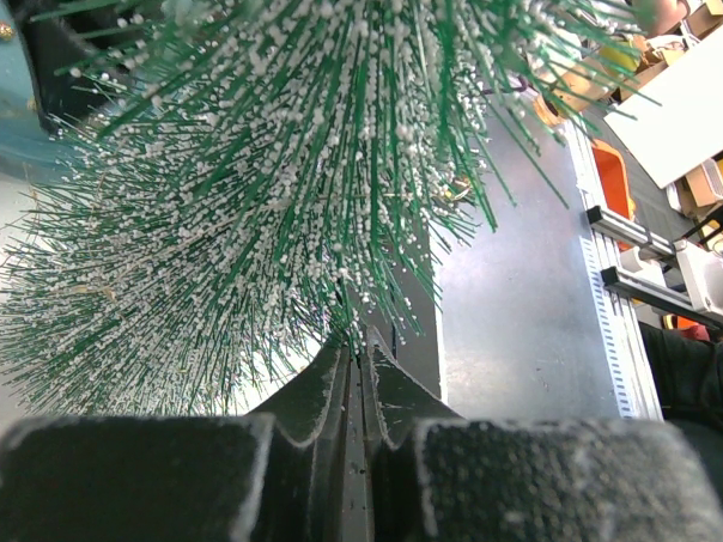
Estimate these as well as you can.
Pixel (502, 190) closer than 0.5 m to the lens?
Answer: no
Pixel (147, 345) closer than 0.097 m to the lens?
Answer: no
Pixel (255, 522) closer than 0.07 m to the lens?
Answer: yes
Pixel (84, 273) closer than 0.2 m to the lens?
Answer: yes
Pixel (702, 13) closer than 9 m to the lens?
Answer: yes
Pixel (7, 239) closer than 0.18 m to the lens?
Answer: no
